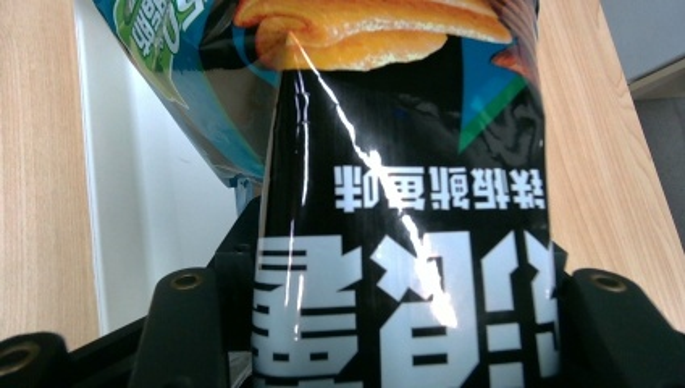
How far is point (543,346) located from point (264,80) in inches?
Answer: 2.8 in.
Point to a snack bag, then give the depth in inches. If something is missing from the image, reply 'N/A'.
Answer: (404,243), 2.4 in
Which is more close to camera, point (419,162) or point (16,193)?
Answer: Point (419,162).
